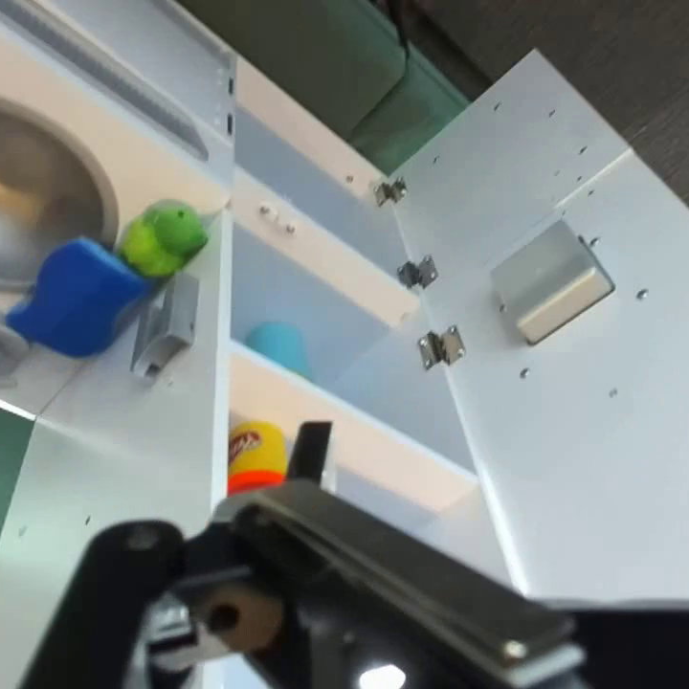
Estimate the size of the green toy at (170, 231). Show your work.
Actual size ≈ 6.4 cm
Opposite edges: (132, 267), (193, 210)
Size in pixels = √((193 - 132)² + (267 - 210)²) = 83 px
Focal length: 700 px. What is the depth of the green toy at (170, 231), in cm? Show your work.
Depth = focal length · actual size / size in pixels = 700 · 6.4 / 83 = 54.0 cm
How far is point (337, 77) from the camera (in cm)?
89.1
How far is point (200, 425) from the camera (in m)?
0.383
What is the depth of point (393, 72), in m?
0.900
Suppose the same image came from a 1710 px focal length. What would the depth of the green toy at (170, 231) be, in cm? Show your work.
Depth = focal length · actual size / size in pixels = 1710 · 6.4 / 83 = 131.9 cm
